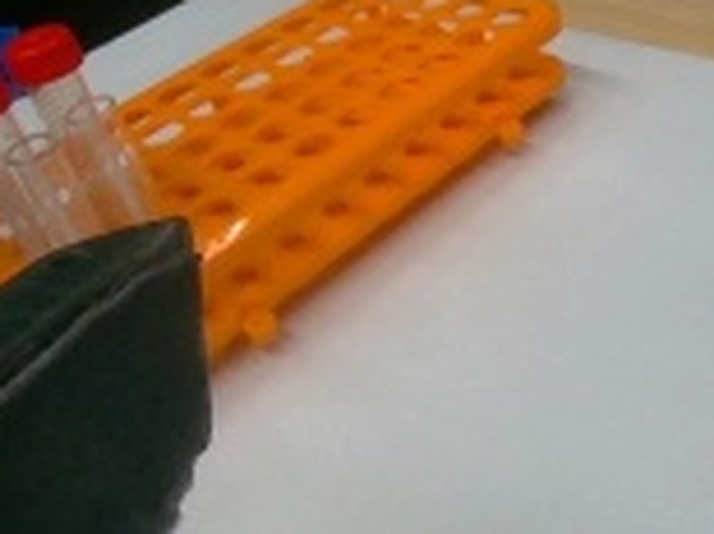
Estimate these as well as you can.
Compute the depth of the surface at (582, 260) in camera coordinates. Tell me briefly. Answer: The depth is 14.3 inches.
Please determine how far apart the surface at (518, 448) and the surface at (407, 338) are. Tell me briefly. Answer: Roughly 2.6 inches.
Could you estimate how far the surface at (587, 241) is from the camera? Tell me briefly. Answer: 14.6 inches from the camera.
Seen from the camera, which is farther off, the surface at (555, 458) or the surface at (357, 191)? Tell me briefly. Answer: That's the surface at (357, 191).
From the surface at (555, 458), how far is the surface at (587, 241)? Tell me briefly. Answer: About 4.0 inches.
